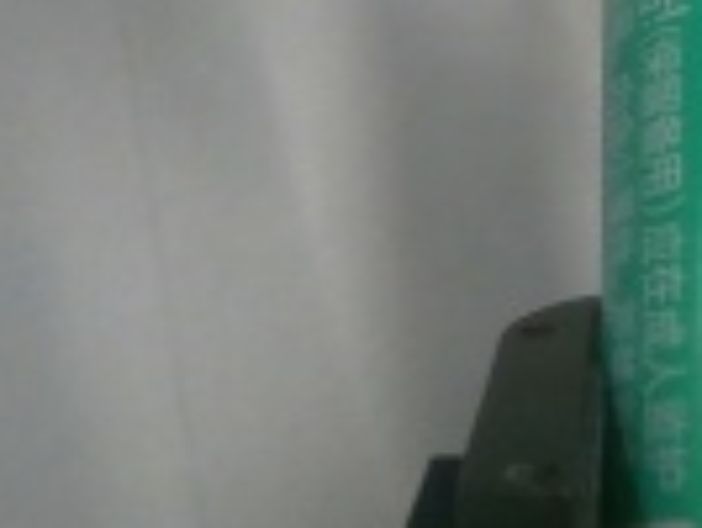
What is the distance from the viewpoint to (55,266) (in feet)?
0.46

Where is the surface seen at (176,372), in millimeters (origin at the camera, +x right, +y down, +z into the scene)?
(-18, 12, 135)

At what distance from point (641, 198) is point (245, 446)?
0.07 meters

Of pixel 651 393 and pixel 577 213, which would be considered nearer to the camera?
pixel 651 393

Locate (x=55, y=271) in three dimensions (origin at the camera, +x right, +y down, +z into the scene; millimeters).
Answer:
(-31, 1, 139)

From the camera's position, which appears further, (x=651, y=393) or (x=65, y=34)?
(x=65, y=34)

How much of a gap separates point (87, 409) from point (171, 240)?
0.070 ft

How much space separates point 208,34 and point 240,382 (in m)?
0.04

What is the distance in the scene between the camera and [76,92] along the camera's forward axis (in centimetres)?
14.8

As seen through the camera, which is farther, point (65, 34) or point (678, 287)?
point (65, 34)

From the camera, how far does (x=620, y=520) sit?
2.75 inches

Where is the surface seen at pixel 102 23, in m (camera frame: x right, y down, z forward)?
(-0.028, -0.029, 0.151)

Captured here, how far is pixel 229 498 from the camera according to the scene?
129 millimetres

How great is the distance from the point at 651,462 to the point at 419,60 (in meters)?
0.09

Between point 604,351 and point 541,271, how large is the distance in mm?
63

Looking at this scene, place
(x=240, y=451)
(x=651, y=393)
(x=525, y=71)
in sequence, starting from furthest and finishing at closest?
1. (x=525, y=71)
2. (x=240, y=451)
3. (x=651, y=393)

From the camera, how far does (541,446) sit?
0.07 meters

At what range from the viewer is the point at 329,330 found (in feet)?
0.45

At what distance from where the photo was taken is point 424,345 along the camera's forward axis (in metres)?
0.14

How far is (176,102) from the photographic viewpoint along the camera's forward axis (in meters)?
0.15

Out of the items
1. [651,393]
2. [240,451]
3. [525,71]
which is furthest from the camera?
[525,71]

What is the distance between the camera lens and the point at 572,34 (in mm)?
155

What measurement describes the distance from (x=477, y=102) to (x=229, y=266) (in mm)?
38
